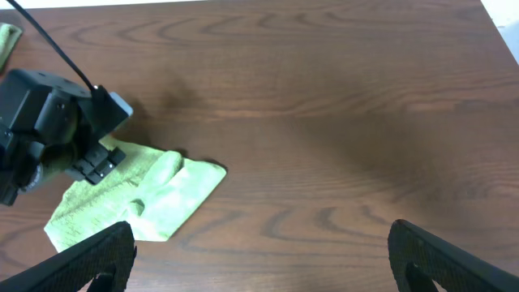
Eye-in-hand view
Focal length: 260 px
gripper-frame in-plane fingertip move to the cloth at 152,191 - 174 millimetres to the left, 177 millimetres down.
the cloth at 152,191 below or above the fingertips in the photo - Above.
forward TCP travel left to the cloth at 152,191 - 286 millimetres.
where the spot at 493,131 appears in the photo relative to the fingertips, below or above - Above.
